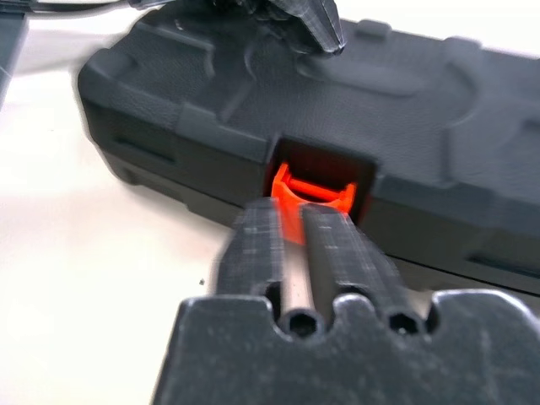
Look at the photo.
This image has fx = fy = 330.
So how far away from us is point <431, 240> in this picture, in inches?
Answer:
4.4 in
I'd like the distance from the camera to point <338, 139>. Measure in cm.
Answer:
11.5 cm
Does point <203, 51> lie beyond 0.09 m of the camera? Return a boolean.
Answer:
True
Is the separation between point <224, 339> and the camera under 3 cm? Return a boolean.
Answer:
False
